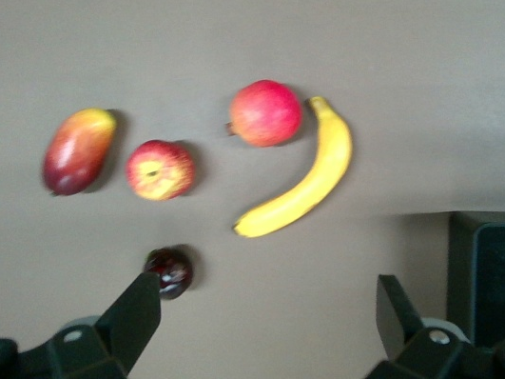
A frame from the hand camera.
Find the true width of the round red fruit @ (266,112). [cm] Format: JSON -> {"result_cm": 8.0}
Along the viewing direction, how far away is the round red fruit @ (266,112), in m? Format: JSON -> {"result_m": 0.391}
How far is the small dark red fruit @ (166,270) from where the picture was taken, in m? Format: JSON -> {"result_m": 0.433}
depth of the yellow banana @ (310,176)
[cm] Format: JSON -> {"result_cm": 42.6}
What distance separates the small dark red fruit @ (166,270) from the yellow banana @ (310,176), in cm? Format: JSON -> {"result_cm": 20.2}
